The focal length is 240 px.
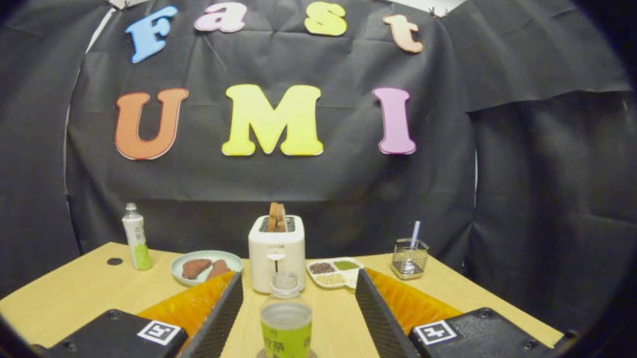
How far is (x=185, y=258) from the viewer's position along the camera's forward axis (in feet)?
1.79

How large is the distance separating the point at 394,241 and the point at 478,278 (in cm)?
57.7

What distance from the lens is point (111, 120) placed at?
1.985 ft

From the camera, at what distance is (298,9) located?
79.1cm

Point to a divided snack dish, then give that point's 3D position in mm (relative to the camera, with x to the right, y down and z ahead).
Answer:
(335, 271), at (47, 276, 571)

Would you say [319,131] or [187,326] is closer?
[187,326]

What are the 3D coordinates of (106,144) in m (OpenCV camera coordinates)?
(-0.780, -0.150, 0.598)

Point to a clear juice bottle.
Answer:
(286, 333)

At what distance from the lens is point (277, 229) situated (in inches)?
20.45

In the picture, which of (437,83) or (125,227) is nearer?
(125,227)

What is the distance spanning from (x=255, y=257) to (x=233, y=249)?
31.8 cm

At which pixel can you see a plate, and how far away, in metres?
(206, 266), 0.534 metres

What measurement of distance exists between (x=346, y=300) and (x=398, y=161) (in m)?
0.60

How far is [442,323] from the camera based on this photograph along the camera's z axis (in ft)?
0.23

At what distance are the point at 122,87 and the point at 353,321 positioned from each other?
3.750 ft

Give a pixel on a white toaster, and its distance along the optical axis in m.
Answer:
(277, 251), 0.455 m

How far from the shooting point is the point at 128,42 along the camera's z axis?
1.980 feet

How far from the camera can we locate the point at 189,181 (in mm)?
691

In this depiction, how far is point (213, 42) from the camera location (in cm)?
71.9

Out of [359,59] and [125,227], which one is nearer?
[125,227]

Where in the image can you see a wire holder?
(409, 257)

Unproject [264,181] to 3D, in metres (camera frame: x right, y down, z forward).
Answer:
(-0.172, 0.009, 0.747)
